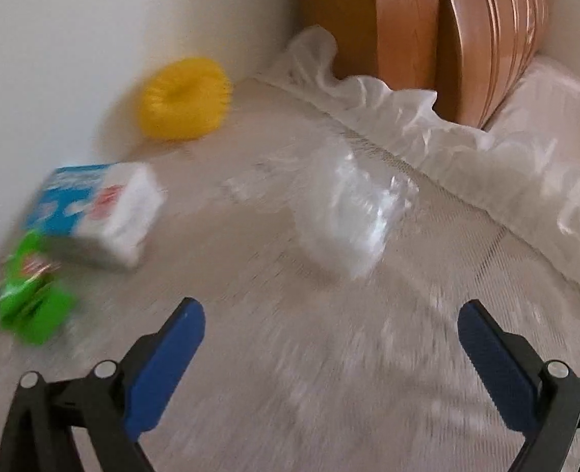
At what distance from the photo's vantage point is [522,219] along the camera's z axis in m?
0.17

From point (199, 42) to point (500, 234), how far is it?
11.50 inches

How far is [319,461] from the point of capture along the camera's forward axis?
0.423 ft

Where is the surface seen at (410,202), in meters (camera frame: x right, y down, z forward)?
(0.081, -0.023, 0.201)

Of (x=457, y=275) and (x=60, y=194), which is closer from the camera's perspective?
(x=457, y=275)

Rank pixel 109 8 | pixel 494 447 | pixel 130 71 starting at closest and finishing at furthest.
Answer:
pixel 494 447
pixel 109 8
pixel 130 71

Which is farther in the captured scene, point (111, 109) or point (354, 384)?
point (111, 109)

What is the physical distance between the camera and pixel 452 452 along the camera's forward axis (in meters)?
0.12

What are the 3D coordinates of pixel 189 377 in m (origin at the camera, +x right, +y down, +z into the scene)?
(-0.058, 0.079, 0.158)

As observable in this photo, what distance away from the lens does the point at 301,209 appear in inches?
6.97

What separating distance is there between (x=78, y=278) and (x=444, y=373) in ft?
0.82

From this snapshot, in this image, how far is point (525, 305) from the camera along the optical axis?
0.499ft

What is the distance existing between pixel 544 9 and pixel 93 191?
1.32 metres

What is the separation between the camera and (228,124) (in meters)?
0.27

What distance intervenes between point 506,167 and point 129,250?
26.8 cm

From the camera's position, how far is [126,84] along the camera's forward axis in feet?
0.71

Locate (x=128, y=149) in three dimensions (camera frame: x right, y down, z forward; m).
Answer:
(-0.152, -0.076, 0.257)

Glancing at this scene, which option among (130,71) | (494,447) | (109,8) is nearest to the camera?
(494,447)

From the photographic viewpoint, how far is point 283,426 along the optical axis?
0.14m

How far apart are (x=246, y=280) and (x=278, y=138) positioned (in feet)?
0.41

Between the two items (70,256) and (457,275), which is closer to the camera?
(457,275)

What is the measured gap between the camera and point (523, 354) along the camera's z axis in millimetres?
66

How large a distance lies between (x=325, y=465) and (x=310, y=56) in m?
0.33
